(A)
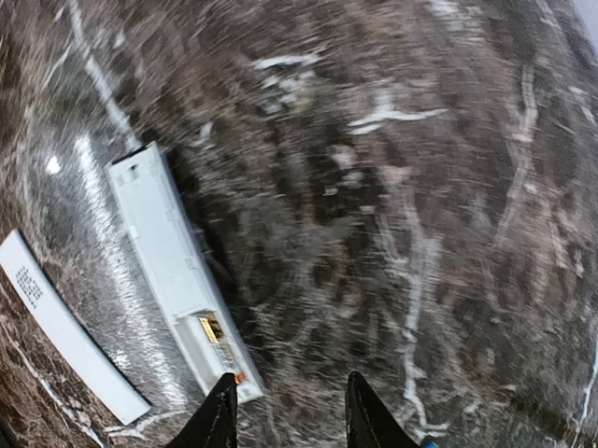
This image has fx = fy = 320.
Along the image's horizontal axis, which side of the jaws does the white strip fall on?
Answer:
left
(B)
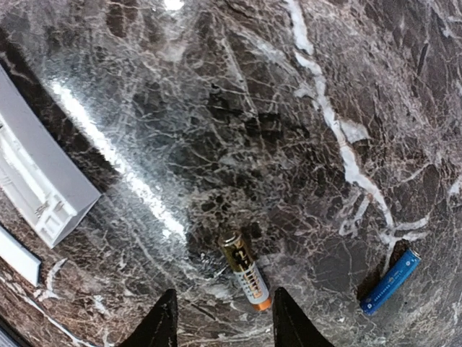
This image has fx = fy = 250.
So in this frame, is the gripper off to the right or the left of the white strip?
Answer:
right
